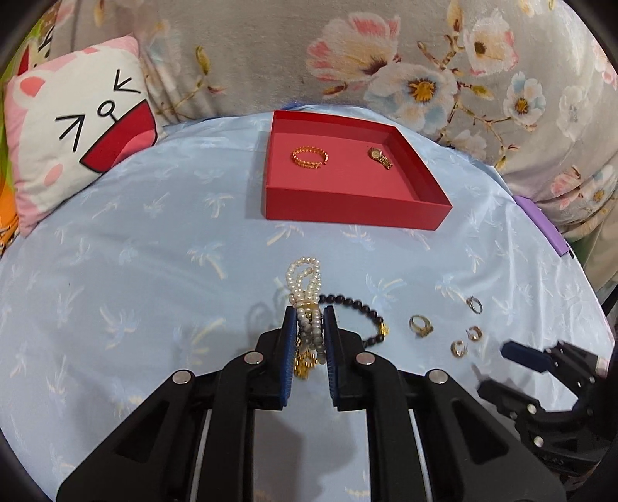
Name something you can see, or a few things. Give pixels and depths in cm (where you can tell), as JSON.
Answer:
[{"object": "gold clasp", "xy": [309, 308], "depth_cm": 13.1}, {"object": "small gold wristwatch", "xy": [379, 158], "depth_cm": 39.4}, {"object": "dark beaded bracelet", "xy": [364, 310]}, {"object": "shallow red cardboard tray", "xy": [348, 205], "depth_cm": 26.2}, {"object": "gold beaded bangle", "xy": [309, 156]}, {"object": "pale blue palm-print bedsheet", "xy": [155, 251], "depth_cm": 21.1}]

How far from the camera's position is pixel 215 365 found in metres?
0.149

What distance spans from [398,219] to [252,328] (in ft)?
0.715

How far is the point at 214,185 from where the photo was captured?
1.011ft

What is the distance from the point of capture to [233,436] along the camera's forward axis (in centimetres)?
4.3

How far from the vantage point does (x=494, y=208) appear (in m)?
0.401

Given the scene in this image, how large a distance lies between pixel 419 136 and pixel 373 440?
576mm

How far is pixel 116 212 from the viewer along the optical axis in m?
0.240

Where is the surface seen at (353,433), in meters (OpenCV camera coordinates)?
(0.031, 0.127, 0.127)

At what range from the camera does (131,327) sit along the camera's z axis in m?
0.151

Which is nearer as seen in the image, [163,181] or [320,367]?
[320,367]

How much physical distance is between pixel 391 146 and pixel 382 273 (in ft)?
1.038

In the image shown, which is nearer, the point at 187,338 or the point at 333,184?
the point at 187,338

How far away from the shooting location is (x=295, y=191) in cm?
24.2

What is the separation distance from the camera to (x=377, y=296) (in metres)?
0.216

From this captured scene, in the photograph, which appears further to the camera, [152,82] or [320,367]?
[152,82]

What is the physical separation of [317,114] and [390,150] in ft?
0.538

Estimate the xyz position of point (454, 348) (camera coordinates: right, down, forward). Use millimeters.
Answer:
(138, 93, 182)
